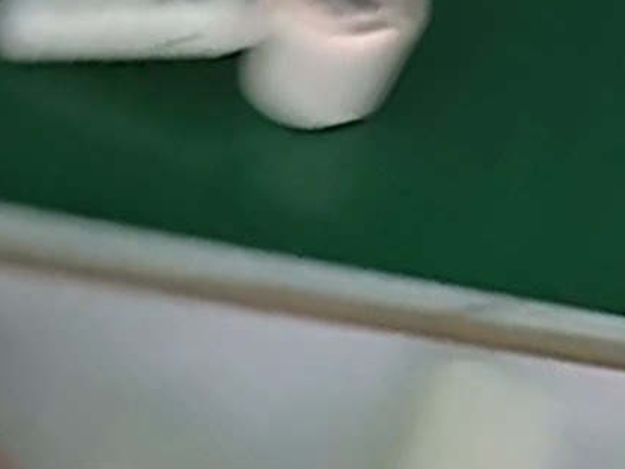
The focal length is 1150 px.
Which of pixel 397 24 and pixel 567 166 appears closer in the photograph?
pixel 397 24

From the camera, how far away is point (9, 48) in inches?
18.79

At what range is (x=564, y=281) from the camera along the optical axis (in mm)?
549

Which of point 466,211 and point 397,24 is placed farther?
point 466,211

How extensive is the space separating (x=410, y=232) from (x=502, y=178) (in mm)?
48

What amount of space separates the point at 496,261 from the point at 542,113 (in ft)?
0.23

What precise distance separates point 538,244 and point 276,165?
0.411ft

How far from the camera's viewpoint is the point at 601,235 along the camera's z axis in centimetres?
54.7

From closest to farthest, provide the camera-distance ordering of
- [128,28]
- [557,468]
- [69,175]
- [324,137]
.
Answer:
[557,468], [128,28], [324,137], [69,175]

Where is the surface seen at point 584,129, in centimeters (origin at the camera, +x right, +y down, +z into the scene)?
(12.2, -4.8, 53.7)

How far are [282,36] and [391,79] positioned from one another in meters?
0.05

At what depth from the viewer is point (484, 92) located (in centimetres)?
52.2

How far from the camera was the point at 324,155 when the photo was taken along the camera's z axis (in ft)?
1.69

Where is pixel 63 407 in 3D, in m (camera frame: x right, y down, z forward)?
(-0.085, 0.059, 0.385)

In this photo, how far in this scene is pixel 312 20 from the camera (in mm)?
458

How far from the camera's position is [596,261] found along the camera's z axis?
1.799ft

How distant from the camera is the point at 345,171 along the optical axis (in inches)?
20.42

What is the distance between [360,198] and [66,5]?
0.515 ft

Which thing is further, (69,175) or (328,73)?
(69,175)

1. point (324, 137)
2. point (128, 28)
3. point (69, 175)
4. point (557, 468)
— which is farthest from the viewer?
point (69, 175)

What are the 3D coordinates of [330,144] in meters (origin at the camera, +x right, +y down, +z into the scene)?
(0.008, -0.040, 0.511)

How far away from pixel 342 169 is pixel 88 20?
131 millimetres

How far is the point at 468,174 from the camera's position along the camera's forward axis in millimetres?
529
